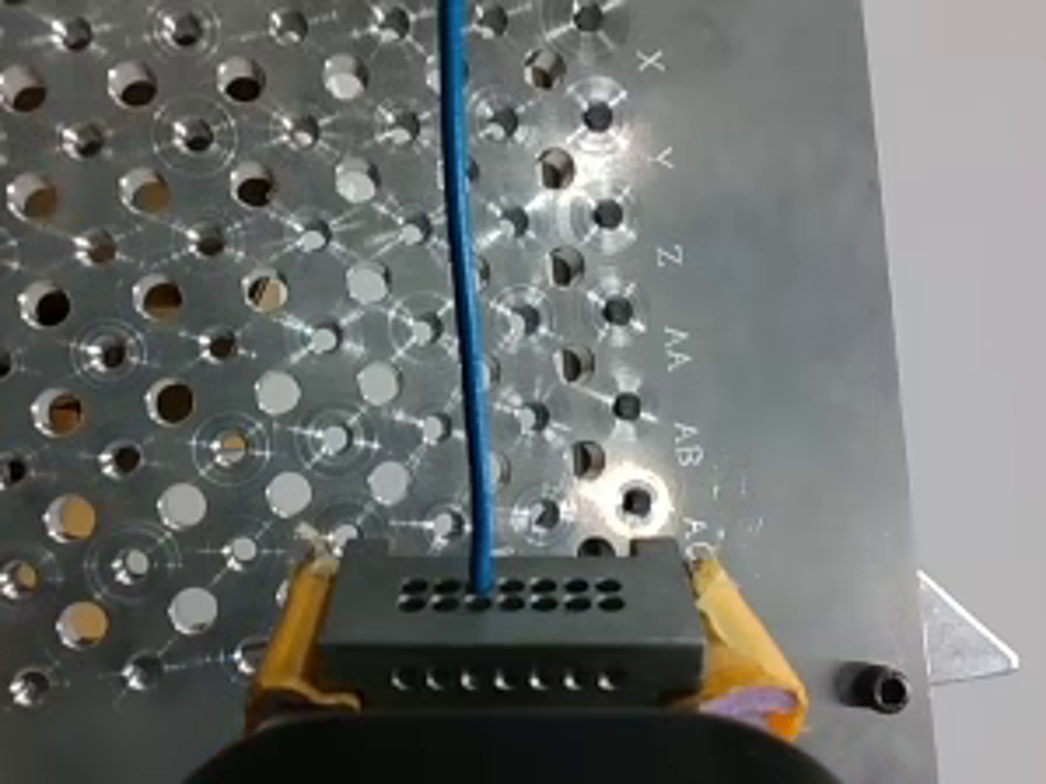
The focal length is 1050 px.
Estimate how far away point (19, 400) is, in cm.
19.7
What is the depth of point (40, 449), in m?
0.20
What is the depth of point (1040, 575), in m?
0.26
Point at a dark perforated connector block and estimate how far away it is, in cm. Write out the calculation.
Location: (578, 638)
Opposite edges: (327, 623), (697, 623)
Apparent size = 697 − 327 = 370 px
Physical size ≈ 4.0 cm
Distance = focal length × physical size ÷ apparent size = 1050 × 4.0 ÷ 370 = 11.4 cm
